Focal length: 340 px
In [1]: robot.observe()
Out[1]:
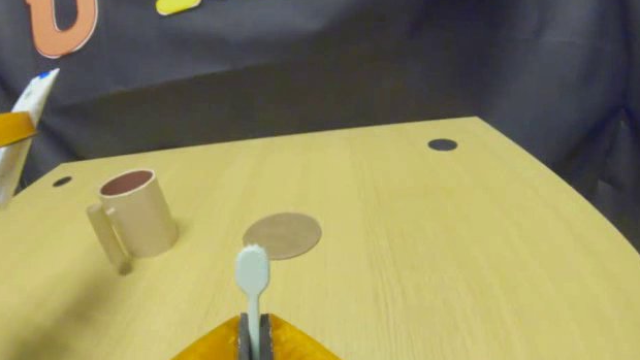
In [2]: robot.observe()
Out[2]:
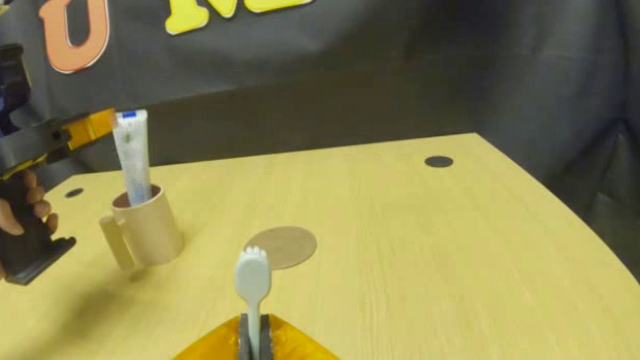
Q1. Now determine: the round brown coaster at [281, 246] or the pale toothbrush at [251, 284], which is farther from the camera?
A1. The round brown coaster, by depth.

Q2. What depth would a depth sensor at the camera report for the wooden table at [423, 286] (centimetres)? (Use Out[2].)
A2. Its depth is about 32 centimeters.

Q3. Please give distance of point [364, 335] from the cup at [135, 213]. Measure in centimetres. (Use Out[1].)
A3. About 29 centimeters apart.

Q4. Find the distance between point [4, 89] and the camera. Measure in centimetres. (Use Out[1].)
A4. Estimated at 68 centimeters.

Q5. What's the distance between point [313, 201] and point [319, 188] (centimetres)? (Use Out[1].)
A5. That's roughly 3 centimeters.

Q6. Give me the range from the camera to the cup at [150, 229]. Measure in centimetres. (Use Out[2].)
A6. I'd say 37 centimeters.

